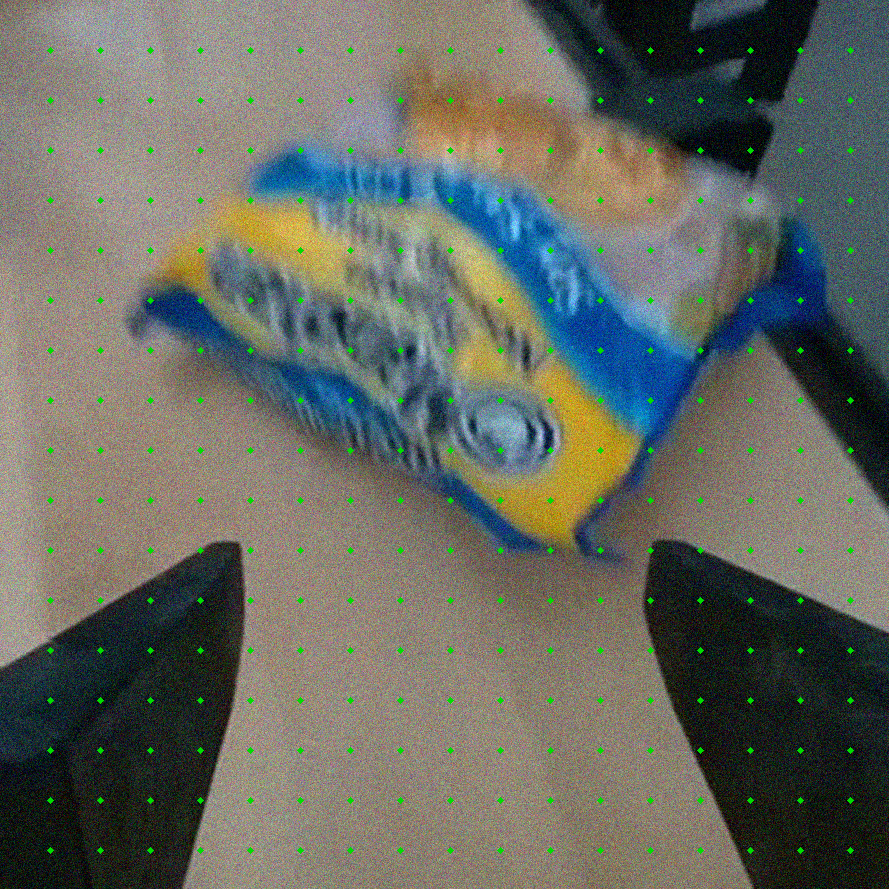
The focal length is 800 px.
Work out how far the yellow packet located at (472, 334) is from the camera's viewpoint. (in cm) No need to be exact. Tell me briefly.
The depth is 17 cm.

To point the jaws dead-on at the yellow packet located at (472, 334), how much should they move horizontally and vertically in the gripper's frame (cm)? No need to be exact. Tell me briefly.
1 cm right and 2 cm up should do it.

